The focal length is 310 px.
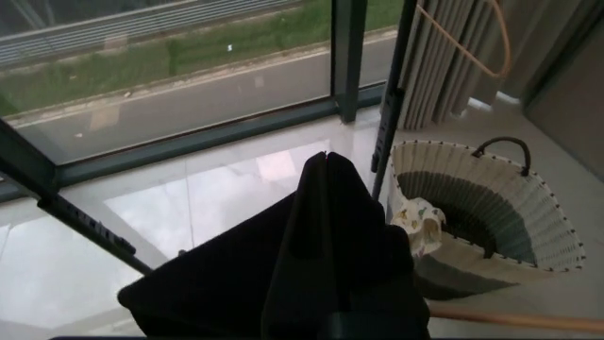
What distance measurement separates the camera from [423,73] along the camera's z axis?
4.146 ft

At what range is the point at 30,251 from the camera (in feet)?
3.912

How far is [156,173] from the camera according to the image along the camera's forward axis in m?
1.377

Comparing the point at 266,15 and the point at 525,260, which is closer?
the point at 525,260

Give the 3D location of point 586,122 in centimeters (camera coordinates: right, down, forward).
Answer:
(128.8, -22.4, 133.9)

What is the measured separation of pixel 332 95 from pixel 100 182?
1.152 meters

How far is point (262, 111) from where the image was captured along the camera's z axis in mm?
1499

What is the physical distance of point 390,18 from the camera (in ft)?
4.125

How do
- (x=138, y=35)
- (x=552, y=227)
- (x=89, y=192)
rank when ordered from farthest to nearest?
(x=89, y=192)
(x=138, y=35)
(x=552, y=227)

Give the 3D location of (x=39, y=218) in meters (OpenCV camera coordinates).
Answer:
(-1.079, 0.193, 1.266)

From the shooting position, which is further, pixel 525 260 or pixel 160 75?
pixel 160 75

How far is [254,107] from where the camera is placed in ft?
4.824

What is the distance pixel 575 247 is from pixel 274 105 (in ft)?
3.974

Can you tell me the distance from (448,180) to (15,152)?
5.271ft

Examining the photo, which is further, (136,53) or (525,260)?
(136,53)

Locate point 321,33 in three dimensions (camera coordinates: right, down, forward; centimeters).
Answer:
(9.8, -57.5, 126.1)

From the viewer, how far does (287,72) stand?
4.488 ft

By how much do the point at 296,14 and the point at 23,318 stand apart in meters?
1.478

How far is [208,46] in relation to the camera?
1178mm

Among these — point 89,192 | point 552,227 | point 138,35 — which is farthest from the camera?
point 89,192

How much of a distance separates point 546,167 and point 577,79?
0.416 metres

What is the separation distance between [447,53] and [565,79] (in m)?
0.670

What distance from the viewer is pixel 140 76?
1.201 m
